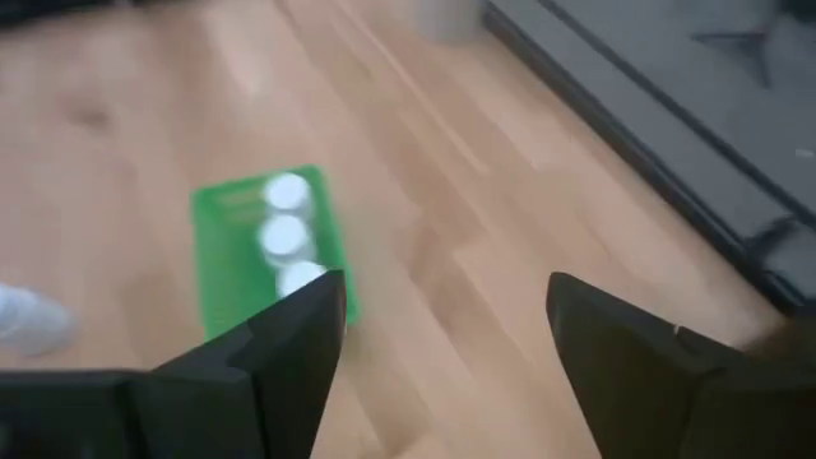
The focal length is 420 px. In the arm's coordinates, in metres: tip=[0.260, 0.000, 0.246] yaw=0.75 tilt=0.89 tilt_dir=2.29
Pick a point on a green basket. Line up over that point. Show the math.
Green basket: pixel (236, 276)
Going straight down, the gripper lands at: (410, 414)
Offset right in the picture ≈ -0.162 m
Offset up in the picture ≈ 0.117 m
Picture right, in the arm's axes = (cos(yaw), sin(yaw)) = (cos(0.75), sin(0.75)) = (0.732, 0.682)
Picture up, in the arm's axes = (-sin(yaw), cos(yaw)) = (-0.682, 0.732)
Move = offset right × picture right + offset up × picture up = -0.162 × (0.732, 0.682) + 0.117 × (-0.682, 0.732) = (-0.198, -0.025) m
Target = tip + move = (0.260, 0.000) + (-0.198, -0.025) = (0.062, -0.025) m
Length of the move = √((-0.198)² + (-0.025)²) = 0.200 m
Lined up to begin with (within 0.02 m)? 0.200 ≥ 0.02, so no
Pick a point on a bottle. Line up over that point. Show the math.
Bottle: pixel (35, 320)
Going straight down, the gripper lands at: (410, 414)
Offset right in the picture ≈ -0.289 m
Offset up in the picture ≈ 0.058 m
Picture right, in the arm's axes = (cos(yaw), sin(yaw)) = (cos(0.75), sin(0.75)) = (0.732, 0.682)
Picture up, in the arm's axes = (-sin(yaw), cos(yaw)) = (-0.682, 0.732)
Move = offset right × picture right + offset up × picture up = -0.289 × (0.732, 0.682) + 0.058 × (-0.682, 0.732) = (-0.251, -0.155) m
Target = tip + move = (0.260, 0.000) + (-0.251, -0.155) = (0.009, -0.155) m
Length of the move = √((-0.251)² + (-0.155)²) = 0.295 m
Lined up to begin with (within 0.02 m)? 0.295 ≥ 0.02, so no
